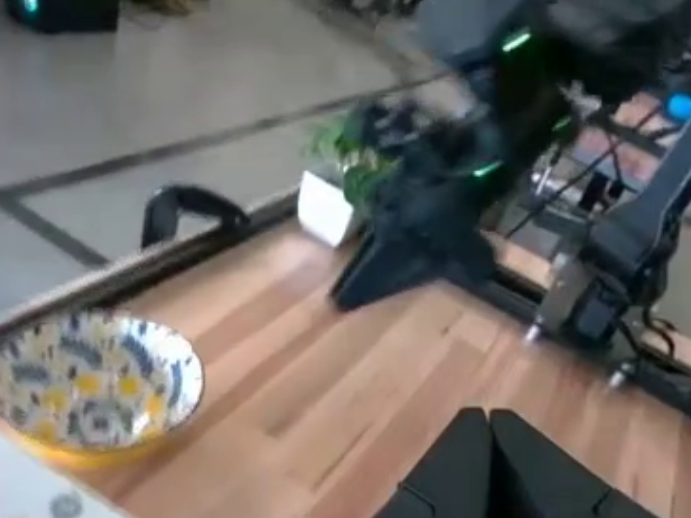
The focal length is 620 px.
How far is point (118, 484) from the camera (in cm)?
39.1
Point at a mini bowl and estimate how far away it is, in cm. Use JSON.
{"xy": [95, 386], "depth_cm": 42.5}
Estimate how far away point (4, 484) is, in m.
0.210
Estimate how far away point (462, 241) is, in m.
0.345
